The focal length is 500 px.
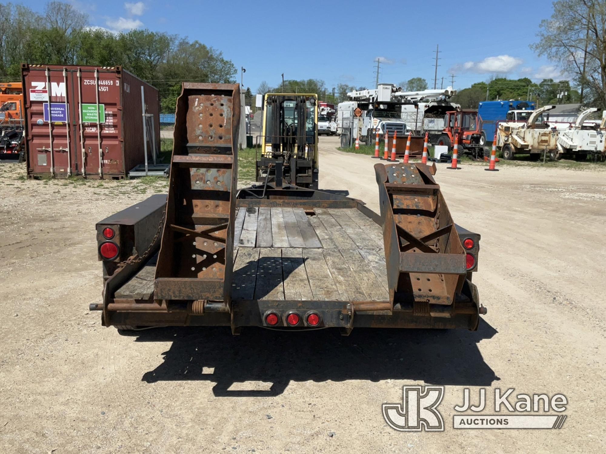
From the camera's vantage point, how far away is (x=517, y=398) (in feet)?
11.5

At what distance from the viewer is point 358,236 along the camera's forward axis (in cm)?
513

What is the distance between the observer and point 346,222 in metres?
5.93

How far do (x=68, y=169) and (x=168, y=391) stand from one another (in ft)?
41.8

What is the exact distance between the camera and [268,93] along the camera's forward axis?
40.6ft

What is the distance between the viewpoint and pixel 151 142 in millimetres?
18750

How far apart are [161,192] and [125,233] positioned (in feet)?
30.0

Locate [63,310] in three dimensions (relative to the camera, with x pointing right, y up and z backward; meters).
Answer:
(-2.30, -0.80, -4.82)

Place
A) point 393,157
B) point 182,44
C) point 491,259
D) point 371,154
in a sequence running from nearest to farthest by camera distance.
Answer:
point 491,259 → point 393,157 → point 371,154 → point 182,44

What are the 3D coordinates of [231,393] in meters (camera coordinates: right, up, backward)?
(-0.49, -1.14, -3.44)

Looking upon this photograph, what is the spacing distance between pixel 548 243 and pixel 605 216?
349 centimetres

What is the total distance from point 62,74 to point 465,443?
14188mm

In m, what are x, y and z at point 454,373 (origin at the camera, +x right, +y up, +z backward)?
(1.16, -1.12, -3.84)

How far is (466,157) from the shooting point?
84.2ft

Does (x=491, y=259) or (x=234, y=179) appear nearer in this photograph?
(x=234, y=179)

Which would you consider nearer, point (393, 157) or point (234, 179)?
point (234, 179)

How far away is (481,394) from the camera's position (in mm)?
3545

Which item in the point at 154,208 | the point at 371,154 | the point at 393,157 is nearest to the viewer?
the point at 154,208

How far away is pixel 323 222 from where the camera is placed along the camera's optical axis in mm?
5922

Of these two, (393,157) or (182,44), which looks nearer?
(393,157)

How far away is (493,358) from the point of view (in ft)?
13.5

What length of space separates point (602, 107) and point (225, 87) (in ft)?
138

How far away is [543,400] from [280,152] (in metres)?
9.48
